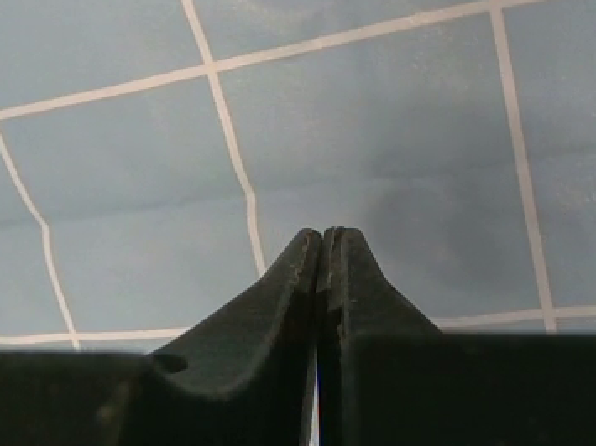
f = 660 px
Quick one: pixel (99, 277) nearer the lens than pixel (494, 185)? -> nope
